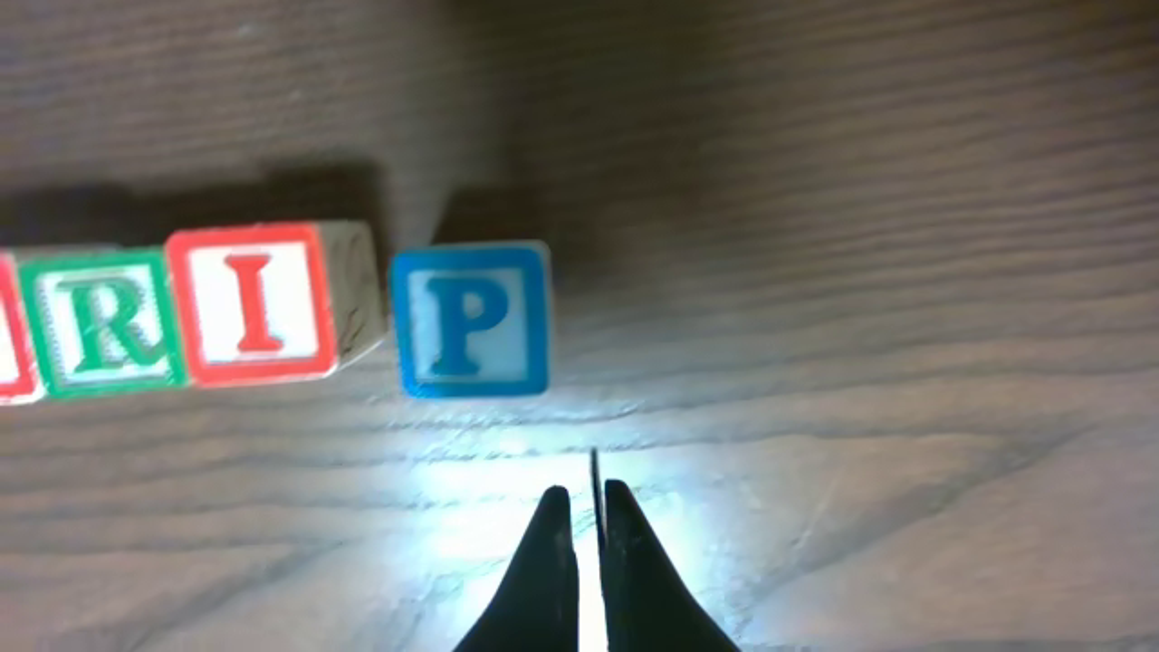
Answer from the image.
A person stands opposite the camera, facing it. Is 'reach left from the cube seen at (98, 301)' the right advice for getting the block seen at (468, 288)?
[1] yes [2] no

[1] yes

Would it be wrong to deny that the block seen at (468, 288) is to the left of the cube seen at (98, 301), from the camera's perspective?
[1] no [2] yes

[1] no

